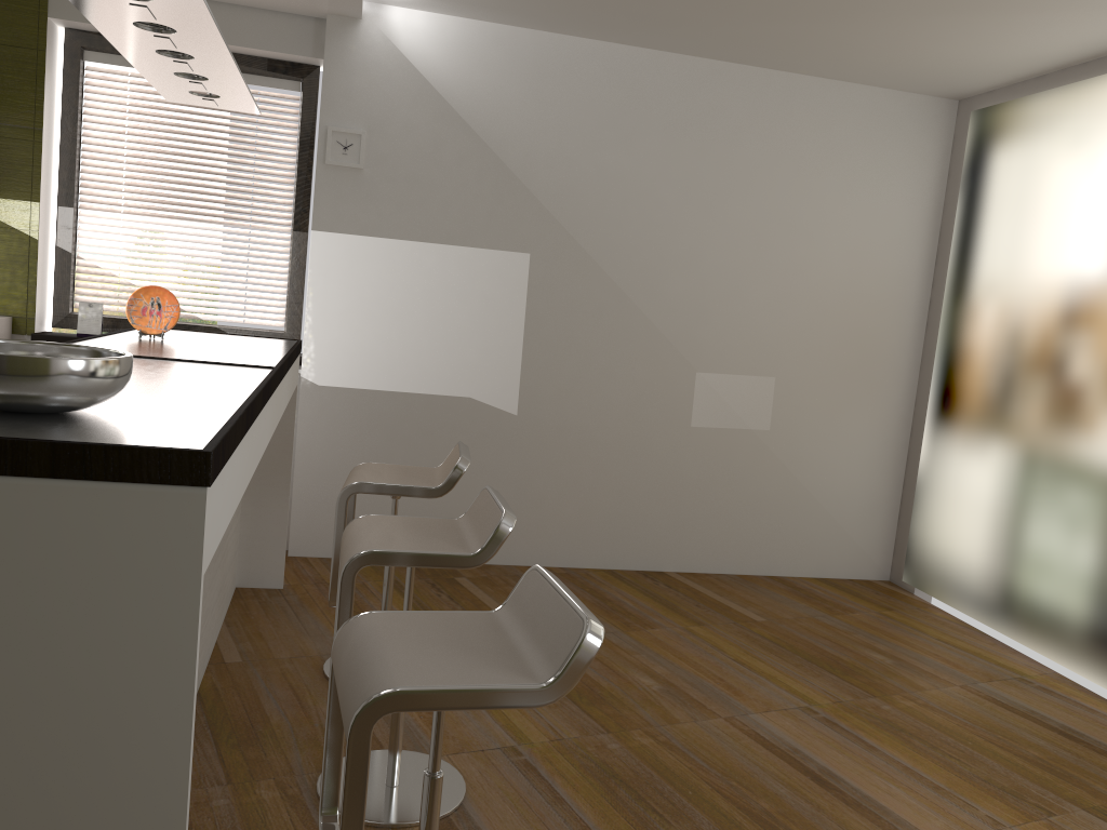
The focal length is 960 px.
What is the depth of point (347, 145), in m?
4.65
